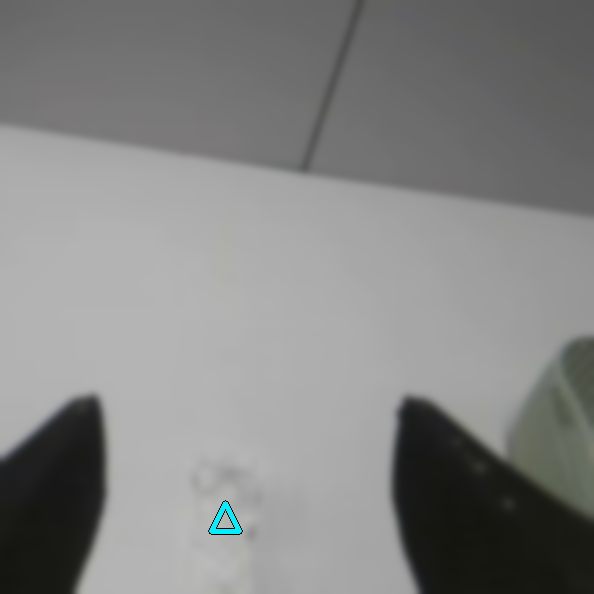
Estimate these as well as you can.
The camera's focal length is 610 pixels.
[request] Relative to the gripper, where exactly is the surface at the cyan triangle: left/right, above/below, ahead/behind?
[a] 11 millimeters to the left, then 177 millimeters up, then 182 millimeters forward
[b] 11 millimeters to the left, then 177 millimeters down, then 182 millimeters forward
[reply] b
